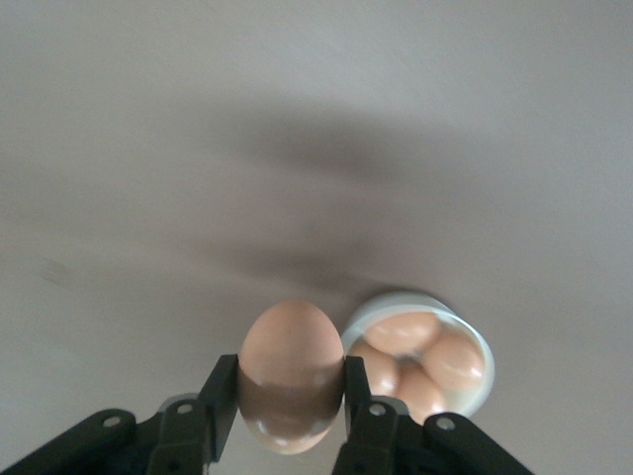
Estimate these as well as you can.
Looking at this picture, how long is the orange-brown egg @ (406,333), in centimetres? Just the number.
5.8
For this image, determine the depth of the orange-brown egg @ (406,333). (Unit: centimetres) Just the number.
28.8
